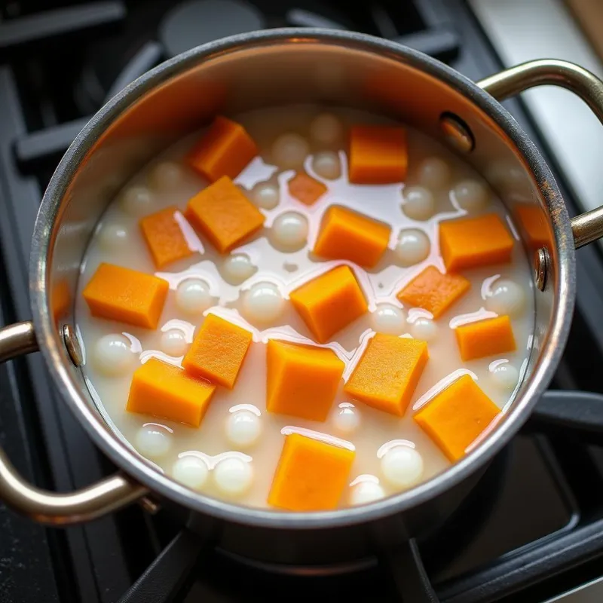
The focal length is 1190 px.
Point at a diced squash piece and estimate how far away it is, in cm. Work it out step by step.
Location: (169, 393)
Opposite edges: (132, 383), (208, 405)
Apparent size = √((208 − 132)² + (405 − 383)²) = 79 px
Actual size ≈ 3.1 cm
Depth = focal length × actual size ÷ apparent size = 1190 × 3.1 ÷ 79 = 46.7 cm
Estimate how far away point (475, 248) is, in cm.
49.9
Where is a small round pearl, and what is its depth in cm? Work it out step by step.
Location: (402, 466)
Opposite edges: (385, 453), (419, 479)
Apparent size = √((419 − 385)² + (479 − 453)²) = 43 px
Actual size ≈ 1.7 cm
Depth = focal length × actual size ÷ apparent size = 1190 × 1.7 ÷ 43 = 47.0 cm
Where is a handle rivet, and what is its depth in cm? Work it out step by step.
Location: (72, 345)
Opposite edges: (65, 325), (80, 365)
Apparent size = √((80 − 65)² + (365 − 325)²) = 43 px
Actual size ≈ 1.7 cm
Depth = focal length × actual size ÷ apparent size = 1190 × 1.7 ÷ 43 = 47.0 cm
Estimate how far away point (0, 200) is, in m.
0.533
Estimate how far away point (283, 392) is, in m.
0.468
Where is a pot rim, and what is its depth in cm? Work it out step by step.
Location: (267, 514)
Opposite edges: (33, 292), (572, 280)
Apparent size = √((572 − 33)² + (292 − 280)²) = 539 px
Actual size ≈ 19.5 cm
Depth = focal length × actual size ÷ apparent size = 1190 × 19.5 ÷ 539 = 43.1 cm
